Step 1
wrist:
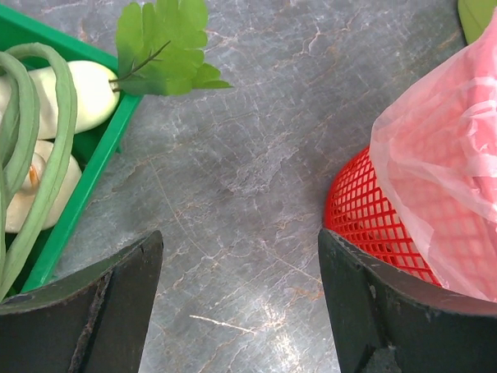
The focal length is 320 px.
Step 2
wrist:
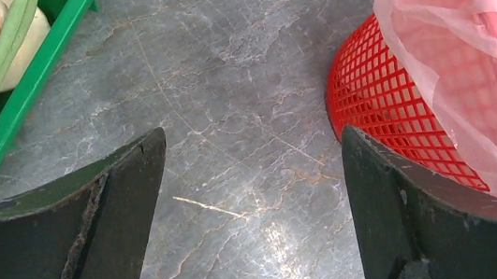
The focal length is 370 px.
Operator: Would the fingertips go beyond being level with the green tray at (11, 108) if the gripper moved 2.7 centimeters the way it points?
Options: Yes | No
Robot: No
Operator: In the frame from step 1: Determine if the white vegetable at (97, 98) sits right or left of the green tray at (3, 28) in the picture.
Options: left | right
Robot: right
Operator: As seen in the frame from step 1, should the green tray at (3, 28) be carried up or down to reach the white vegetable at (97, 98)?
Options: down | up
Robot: down
